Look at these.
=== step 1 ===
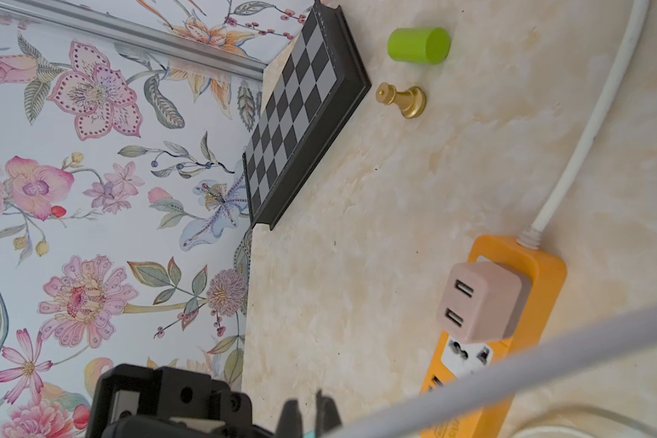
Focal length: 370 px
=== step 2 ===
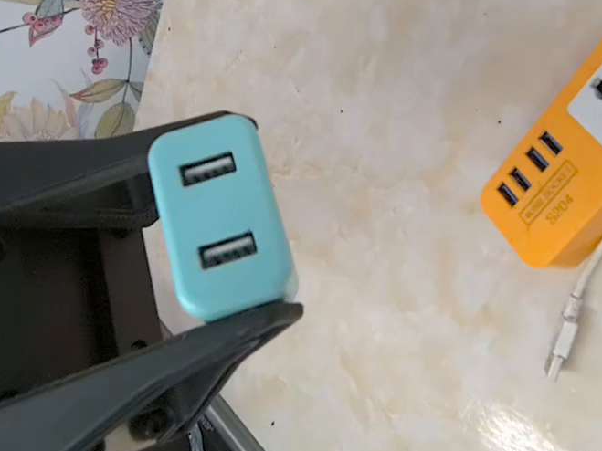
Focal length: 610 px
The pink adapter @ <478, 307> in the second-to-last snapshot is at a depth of 209 millimeters.
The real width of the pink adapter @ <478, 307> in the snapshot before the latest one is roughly 50 millimeters.
